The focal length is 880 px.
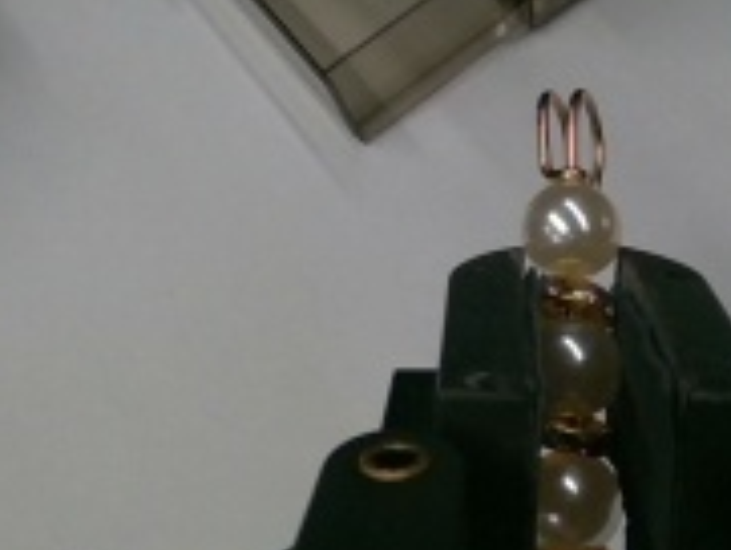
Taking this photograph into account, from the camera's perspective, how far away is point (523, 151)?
0.25 metres

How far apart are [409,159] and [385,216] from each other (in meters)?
0.02

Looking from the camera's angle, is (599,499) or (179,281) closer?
(599,499)

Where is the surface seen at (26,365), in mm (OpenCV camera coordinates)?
(-94, 25, 262)

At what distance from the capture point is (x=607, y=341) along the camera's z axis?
87mm

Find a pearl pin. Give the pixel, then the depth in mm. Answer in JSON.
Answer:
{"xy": [567, 418], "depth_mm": 86}

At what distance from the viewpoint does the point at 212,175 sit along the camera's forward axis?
27.5cm

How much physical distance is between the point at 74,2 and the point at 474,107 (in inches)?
6.12

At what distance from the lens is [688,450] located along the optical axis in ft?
0.22

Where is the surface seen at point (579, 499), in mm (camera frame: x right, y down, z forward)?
(21, 21, 82)

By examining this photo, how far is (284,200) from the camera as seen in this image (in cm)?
26.4

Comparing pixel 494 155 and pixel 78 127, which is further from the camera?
pixel 78 127

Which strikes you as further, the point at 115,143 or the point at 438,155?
the point at 115,143

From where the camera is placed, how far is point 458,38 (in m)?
0.26

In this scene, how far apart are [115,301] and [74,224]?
3.2cm

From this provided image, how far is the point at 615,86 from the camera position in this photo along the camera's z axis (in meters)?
0.25

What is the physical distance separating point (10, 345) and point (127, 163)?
0.06 meters

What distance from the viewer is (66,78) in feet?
1.01
